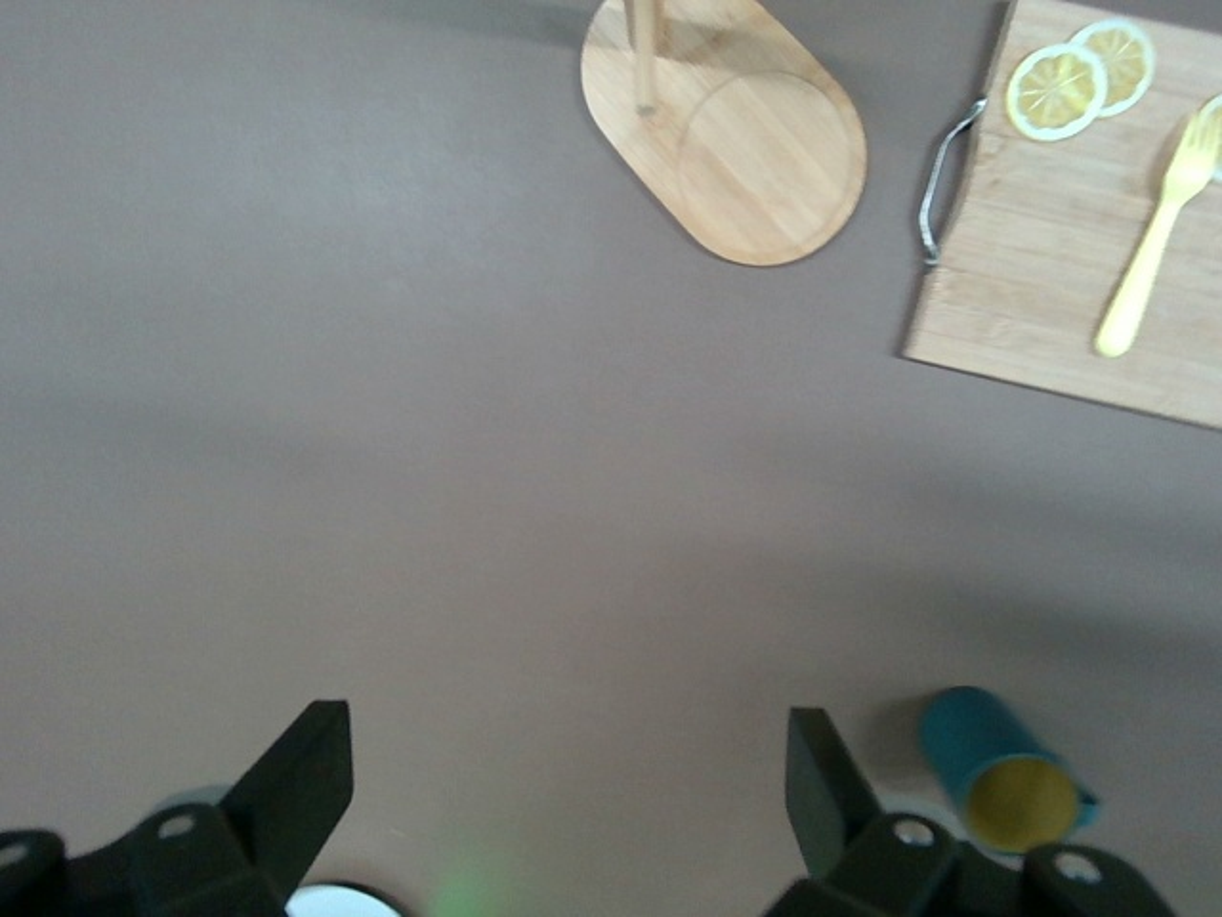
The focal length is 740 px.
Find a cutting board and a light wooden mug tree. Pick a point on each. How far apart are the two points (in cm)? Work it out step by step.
Cutting board: at (1045, 224), depth ≈ 50.1 cm
Light wooden mug tree: at (711, 100), depth ≈ 50.4 cm
Difference in the image plane ≈ 24.4 cm
Depth difference = 50.4 - 50.1 = 0.3 cm
Distance = √(difference in the image plane² + depth difference²) = √(24.4² + 0.3²) = 24.4 cm
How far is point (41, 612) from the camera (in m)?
0.620
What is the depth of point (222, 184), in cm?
53.9
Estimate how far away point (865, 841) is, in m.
0.104
